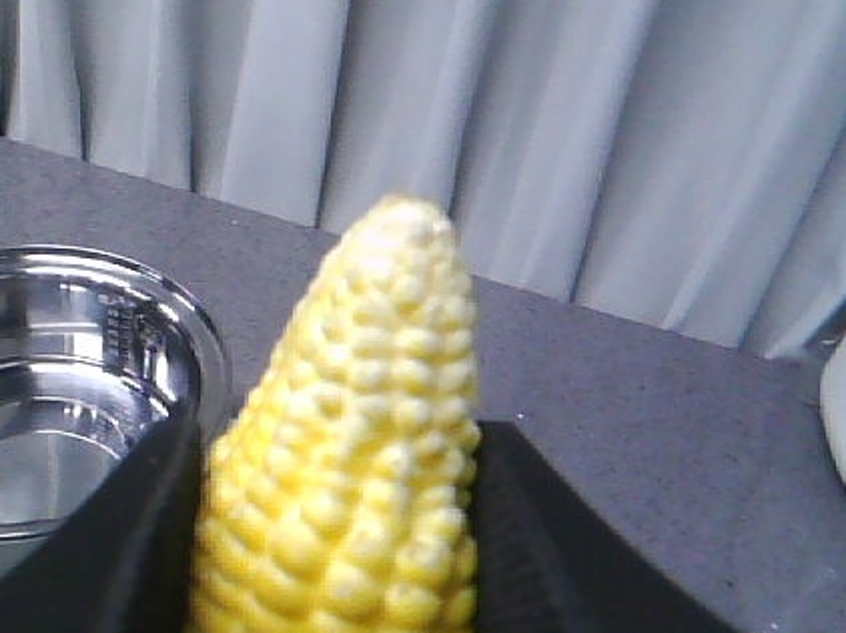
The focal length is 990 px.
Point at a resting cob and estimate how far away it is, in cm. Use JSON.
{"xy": [333, 547], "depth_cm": 10.0}
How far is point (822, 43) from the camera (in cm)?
72.9
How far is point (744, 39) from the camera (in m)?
0.760
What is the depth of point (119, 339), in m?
0.665
